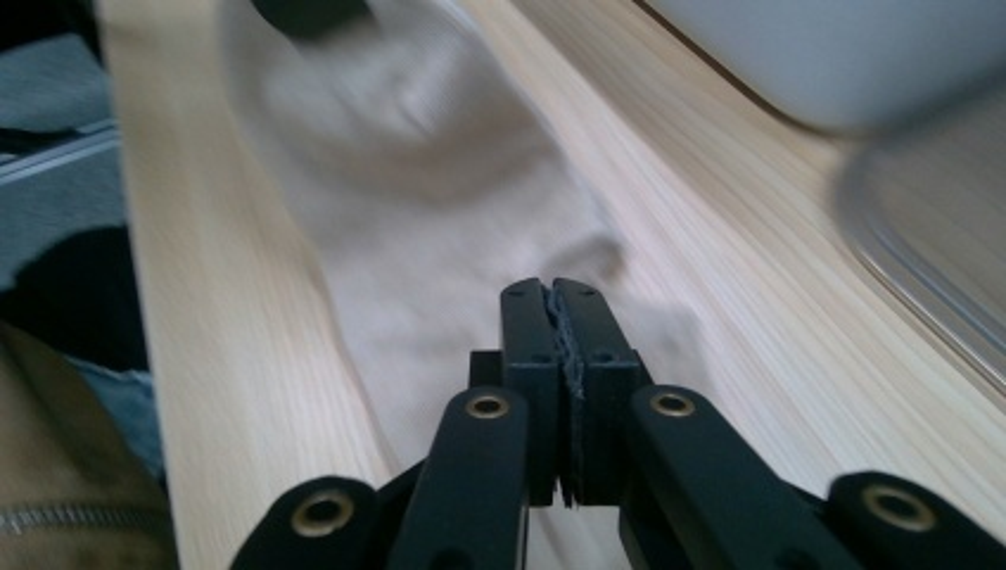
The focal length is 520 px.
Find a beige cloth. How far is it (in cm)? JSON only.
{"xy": [444, 207], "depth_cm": 17.6}
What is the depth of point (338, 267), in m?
0.168
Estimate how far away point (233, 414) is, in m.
0.146
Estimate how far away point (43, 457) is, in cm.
18.0
